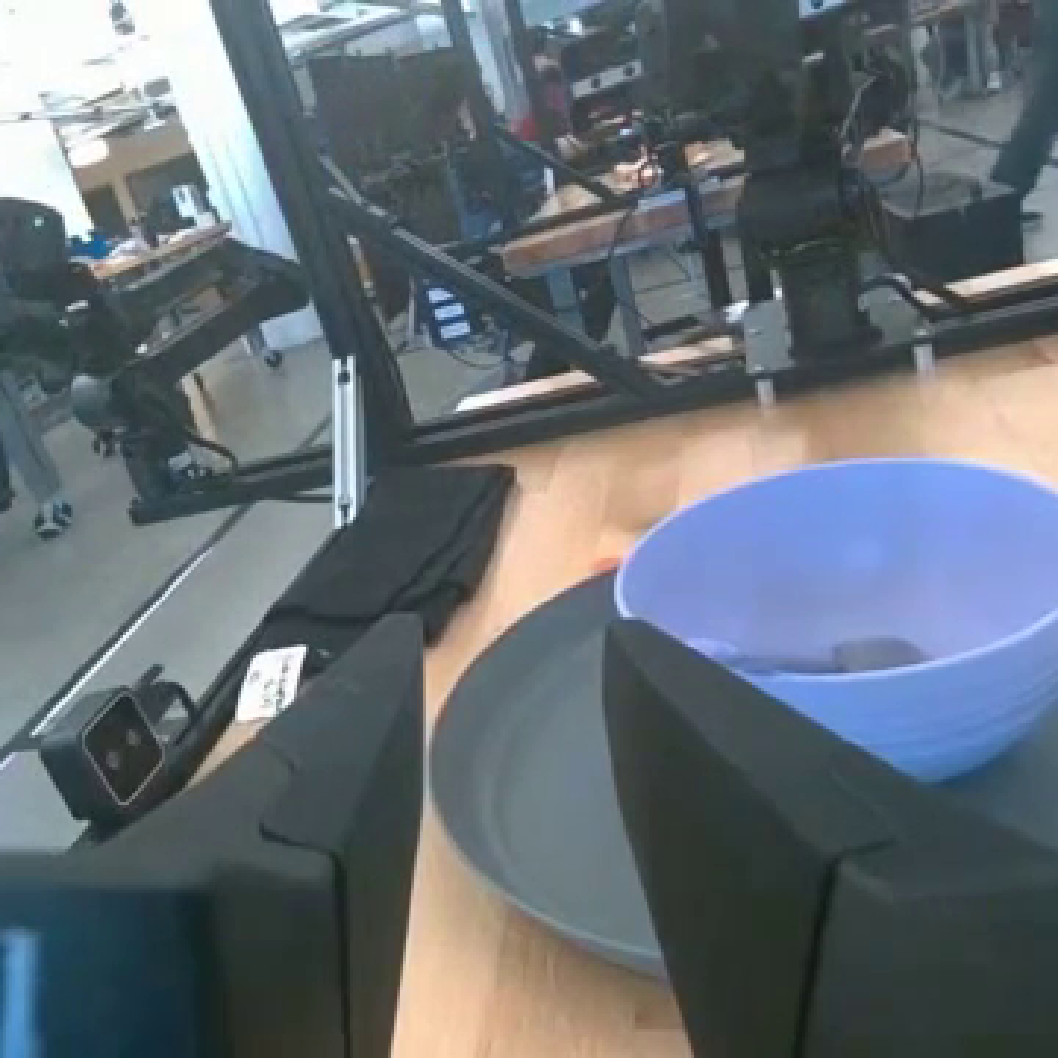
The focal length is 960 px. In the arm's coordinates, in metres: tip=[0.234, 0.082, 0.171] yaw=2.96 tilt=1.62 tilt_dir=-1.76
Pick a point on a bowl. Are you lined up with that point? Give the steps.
Bowl: at (865, 603)
Where the gripper would land, going straight down: below the picture
Error right in the picture ≈ 0.125 m
Error up in the picture ≈ 0.258 m
Picture right, in the arm's axes = (cos(yaw), sin(yaw)) = (cos(2.96), sin(2.96)) = (-0.984, 0.181)
Picture up, in the arm's axes = (-sin(yaw), cos(yaw)) = (-0.181, -0.984)
Move = error right · picture right + error up · picture up = 0.125 · (-0.984, 0.181) + 0.258 · (-0.181, -0.984) = (-0.170, -0.231) m
Target = tip + move = (0.234, 0.082) + (-0.170, -0.231) = (0.064, -0.149) m
Length of the move = √((-0.170)² + (-0.231)²) = 0.287 m
Lined up (within 0.02 m)? 0.287 ≥ 0.02, so no
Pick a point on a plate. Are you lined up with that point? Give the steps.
Plate: at (512, 794)
Where the gripper would land, going straight down: below the picture
Error right in the picture ≈ -0.030 m
Error up in the picture ≈ 0.235 m
Picture right, in the arm's axes = (cos(yaw), sin(yaw)) = (cos(2.96), sin(2.96)) = (-0.984, 0.181)
Picture up, in the arm's axes = (-sin(yaw), cos(yaw)) = (-0.181, -0.984)
Move = error right · picture right + error up · picture up = -0.030 · (-0.984, 0.181) + 0.235 · (-0.181, -0.984) = (-0.013, -0.237) m
Target = tip + move = (0.234, 0.082) + (-0.013, -0.237) = (0.221, -0.155) m
Length of the move = √((-0.013)² + (-0.237)²) = 0.237 m
Lined up (within 0.02 m)? 0.237 ≥ 0.02, so no
